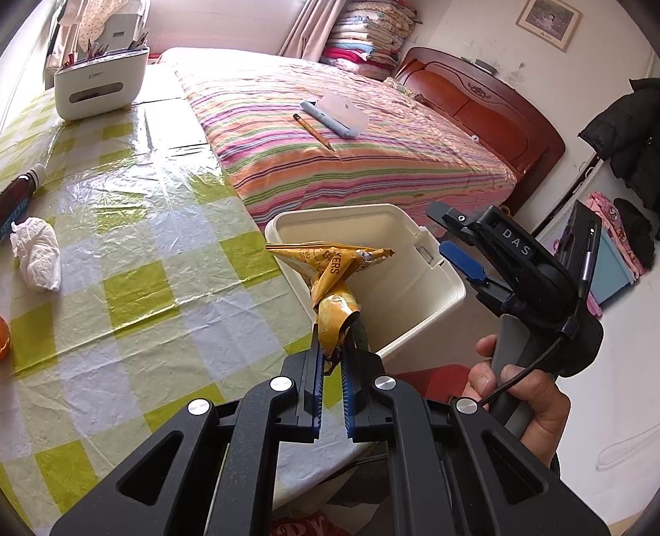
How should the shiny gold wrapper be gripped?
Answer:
Pinch it gently but firmly.
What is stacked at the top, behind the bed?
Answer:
It is a pile of folded blankets or bedding.
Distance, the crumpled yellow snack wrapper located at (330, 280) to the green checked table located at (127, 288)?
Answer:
about 6.7 inches
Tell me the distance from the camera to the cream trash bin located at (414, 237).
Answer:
about 14.3 inches
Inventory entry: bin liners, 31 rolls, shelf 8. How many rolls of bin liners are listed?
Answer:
The entry lists 31 rolls of bin liners.
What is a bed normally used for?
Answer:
A bed is normally used for sleeping or resting.
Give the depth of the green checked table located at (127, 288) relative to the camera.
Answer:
about 6.4 inches
